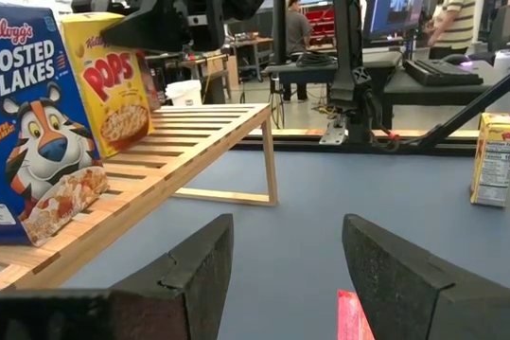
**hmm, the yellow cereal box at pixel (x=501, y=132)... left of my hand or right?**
Right.

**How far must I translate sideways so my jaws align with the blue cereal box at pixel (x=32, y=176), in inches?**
I'd say 5.2 in to the left.

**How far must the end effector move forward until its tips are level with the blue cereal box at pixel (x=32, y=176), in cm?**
Approximately 5.6 cm.

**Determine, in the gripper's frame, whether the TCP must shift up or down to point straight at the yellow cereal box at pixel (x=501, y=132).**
Go down.

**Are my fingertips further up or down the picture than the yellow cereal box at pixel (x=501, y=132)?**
In the picture, the fingertips appear further down.

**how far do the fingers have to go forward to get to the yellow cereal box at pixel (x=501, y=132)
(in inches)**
11.8 in in the pointing direction.

